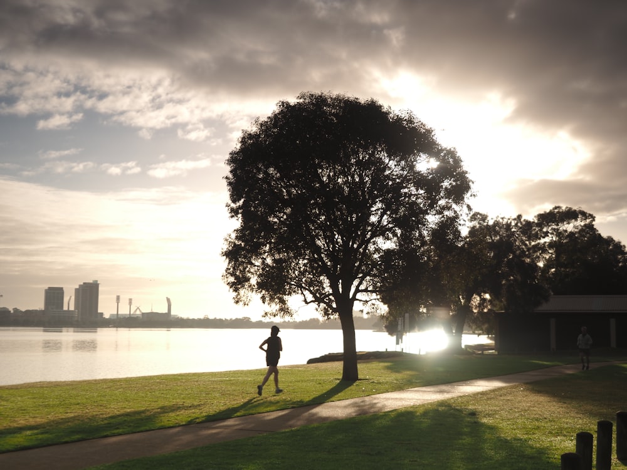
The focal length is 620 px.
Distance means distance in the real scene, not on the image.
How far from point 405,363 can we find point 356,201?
1532 centimetres

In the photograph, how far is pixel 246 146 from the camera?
2652 cm

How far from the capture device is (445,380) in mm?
24766

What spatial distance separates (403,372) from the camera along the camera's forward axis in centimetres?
3003

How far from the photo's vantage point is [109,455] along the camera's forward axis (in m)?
10.0

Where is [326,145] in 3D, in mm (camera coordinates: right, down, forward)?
(523, -3664, 25344)

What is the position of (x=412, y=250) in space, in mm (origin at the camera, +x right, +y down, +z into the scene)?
(4103, 638, 25859)

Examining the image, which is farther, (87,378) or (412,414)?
(87,378)

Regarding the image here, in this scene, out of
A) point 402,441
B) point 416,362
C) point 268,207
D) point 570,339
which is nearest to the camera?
point 402,441

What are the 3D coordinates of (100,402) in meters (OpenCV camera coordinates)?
(-6.09, 4.79, 17.77)

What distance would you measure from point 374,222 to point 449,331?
144 feet

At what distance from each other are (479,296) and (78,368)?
38206 mm

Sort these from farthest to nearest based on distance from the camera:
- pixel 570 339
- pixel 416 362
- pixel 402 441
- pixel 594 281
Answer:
pixel 594 281, pixel 570 339, pixel 416 362, pixel 402 441

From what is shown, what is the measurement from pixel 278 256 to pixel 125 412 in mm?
11470

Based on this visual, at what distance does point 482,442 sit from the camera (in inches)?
437

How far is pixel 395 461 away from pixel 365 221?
16.6m

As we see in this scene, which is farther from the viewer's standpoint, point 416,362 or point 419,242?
point 416,362

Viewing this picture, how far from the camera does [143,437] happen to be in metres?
11.7

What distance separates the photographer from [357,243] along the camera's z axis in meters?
27.0

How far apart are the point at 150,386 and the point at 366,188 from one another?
1156 centimetres

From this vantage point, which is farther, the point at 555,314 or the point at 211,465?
the point at 555,314

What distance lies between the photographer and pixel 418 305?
1084 inches

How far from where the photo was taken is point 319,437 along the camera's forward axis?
11.5m
